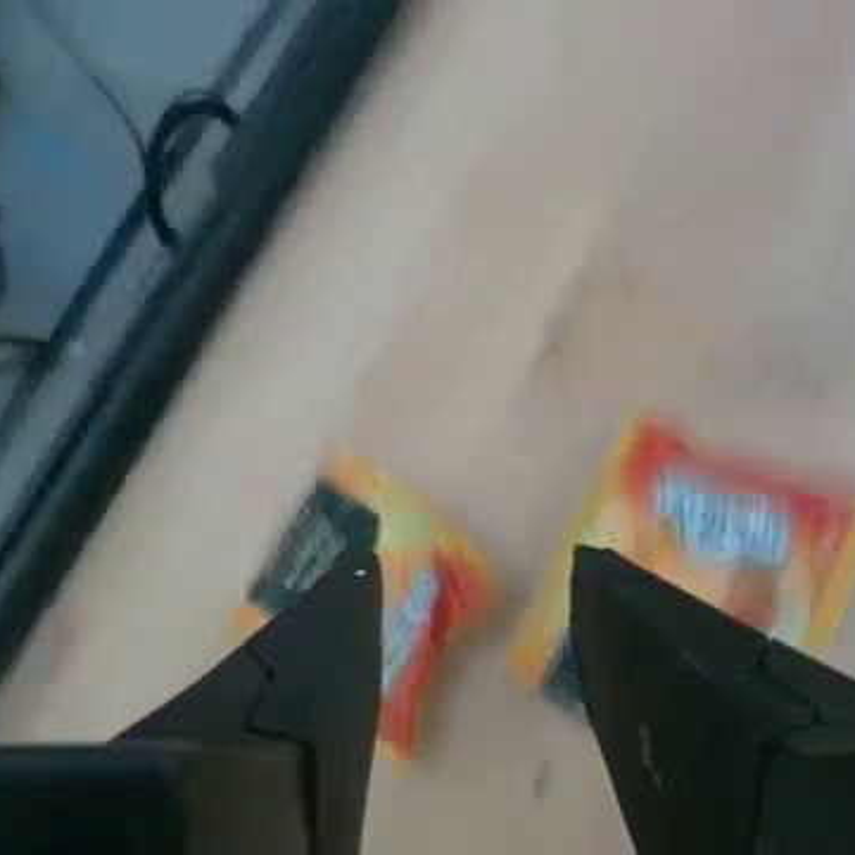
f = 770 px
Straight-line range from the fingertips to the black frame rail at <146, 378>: 0.184 metres.
